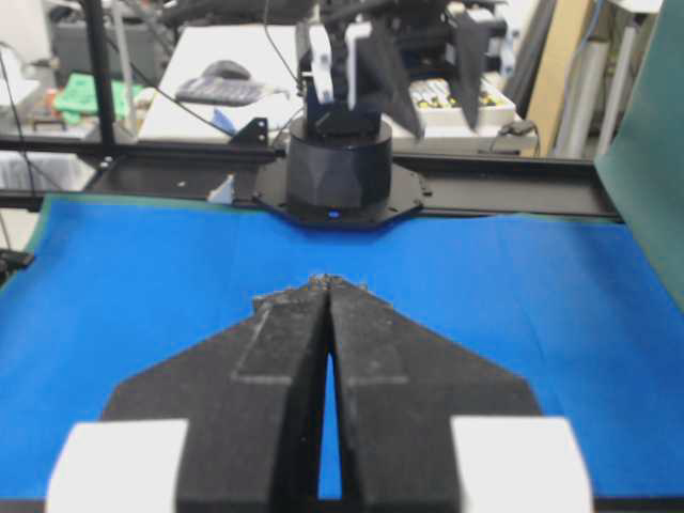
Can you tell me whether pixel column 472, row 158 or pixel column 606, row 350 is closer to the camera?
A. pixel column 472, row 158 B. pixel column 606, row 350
B
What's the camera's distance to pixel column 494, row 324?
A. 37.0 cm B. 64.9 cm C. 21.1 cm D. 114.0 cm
B
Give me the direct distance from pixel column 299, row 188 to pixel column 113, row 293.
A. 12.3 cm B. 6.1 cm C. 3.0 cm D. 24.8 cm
D
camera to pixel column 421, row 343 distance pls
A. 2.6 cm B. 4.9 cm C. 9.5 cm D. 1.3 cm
C
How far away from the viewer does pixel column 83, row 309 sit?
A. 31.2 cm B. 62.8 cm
B
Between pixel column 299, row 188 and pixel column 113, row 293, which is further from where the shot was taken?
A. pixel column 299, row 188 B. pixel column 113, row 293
A
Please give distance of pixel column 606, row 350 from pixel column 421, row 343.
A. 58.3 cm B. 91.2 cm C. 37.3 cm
A
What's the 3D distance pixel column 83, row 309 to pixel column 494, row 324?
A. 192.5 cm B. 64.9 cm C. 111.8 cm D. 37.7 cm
D
